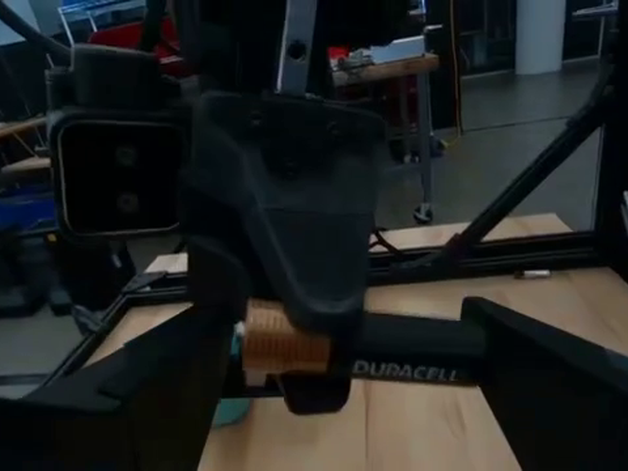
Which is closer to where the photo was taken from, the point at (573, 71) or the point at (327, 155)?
Should be the point at (327, 155).

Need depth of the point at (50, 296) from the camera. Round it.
It's 245 cm away.

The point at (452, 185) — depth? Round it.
Looks like 323 cm.

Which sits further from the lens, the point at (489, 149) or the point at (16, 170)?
Looks like the point at (489, 149).

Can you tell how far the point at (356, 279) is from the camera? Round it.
9 cm, roughly.

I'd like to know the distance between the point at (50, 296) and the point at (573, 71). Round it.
approx 614 cm

